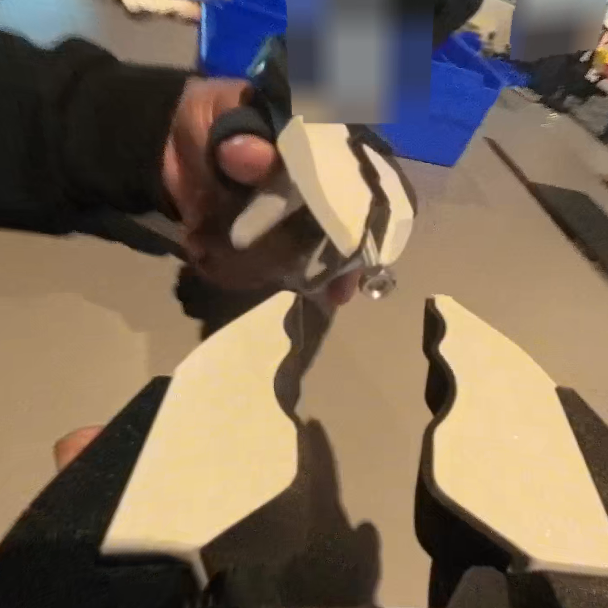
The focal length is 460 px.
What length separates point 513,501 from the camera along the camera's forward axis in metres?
0.063

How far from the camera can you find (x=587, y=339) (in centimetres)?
33.6

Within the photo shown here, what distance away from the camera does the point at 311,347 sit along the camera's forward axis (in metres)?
0.273

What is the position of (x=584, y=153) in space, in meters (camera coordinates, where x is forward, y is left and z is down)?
(2.392, -1.575, -0.838)

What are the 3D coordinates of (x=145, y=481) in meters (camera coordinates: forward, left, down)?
(0.073, 0.023, 0.027)

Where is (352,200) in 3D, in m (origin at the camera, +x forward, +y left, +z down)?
(0.150, -0.017, -0.033)

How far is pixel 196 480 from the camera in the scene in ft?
0.236

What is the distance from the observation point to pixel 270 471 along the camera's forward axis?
0.238ft

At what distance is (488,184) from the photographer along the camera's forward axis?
0.518 metres

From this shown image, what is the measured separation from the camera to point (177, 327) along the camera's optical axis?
26.5 centimetres

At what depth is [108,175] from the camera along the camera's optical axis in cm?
26.8

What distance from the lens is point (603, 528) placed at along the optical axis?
0.058 meters
